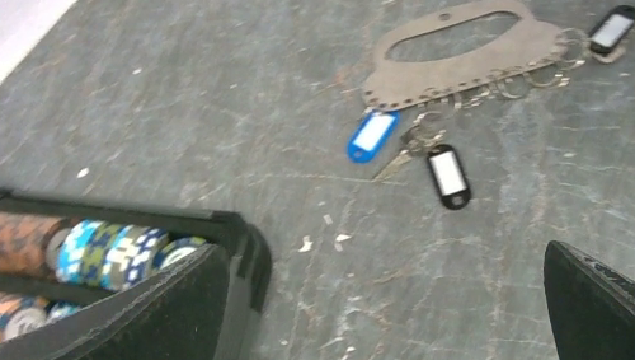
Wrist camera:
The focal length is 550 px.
Input: Looking from the camera, how much further away is the point at <385, 258> than the point at <220, 266>? No need to be exact. Tell me briefly.
Output: The point at <385, 258> is farther from the camera than the point at <220, 266> by 198mm.
Input: Looking from the camera, how much further away is the point at <17, 108> than the point at <250, 346>? No need to be exact. Tell me briefly.
Output: The point at <17, 108> is farther from the camera than the point at <250, 346> by 177mm.
Input: Looking from the camera, how much further away is the point at <418, 1> than the point at <570, 257>? No need to be exact. Tell me briefly.
Output: The point at <418, 1> is farther from the camera than the point at <570, 257> by 309mm.
